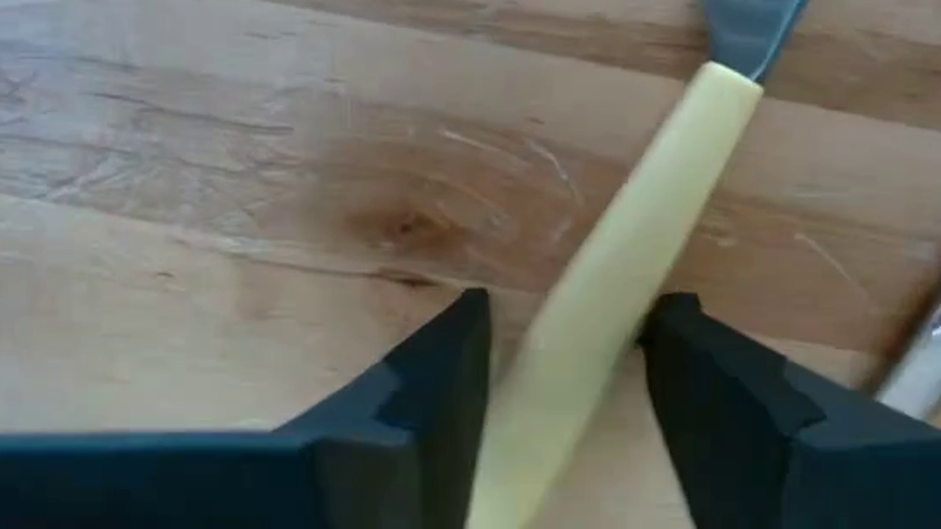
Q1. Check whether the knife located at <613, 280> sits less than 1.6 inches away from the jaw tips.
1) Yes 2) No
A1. 1

